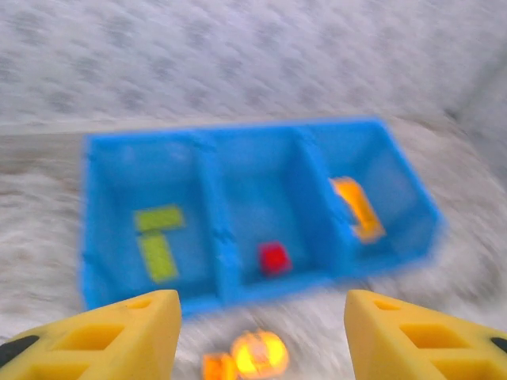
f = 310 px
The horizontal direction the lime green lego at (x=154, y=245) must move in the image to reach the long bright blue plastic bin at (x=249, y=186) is right.
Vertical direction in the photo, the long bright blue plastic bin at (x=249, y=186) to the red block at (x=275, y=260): down.
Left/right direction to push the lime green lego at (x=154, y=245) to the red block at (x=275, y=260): right.
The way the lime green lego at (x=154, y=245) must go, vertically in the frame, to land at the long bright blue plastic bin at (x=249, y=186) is up.
